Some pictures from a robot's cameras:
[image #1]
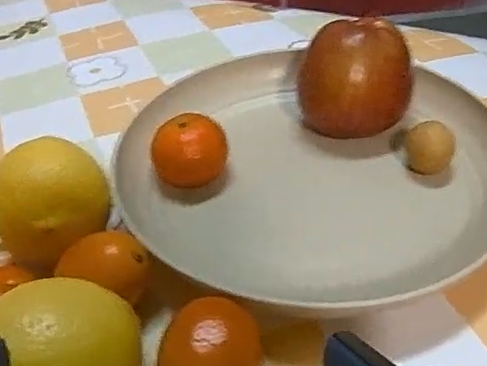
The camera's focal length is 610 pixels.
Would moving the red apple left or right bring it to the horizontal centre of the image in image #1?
Left
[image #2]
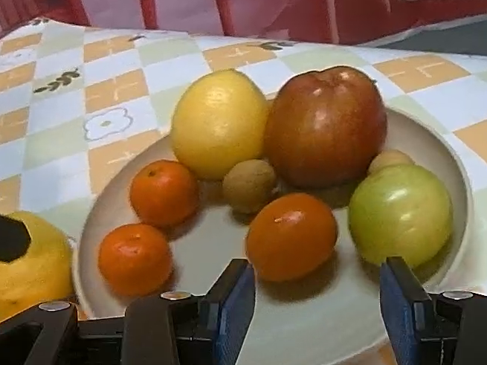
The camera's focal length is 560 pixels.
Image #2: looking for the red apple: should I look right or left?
Right
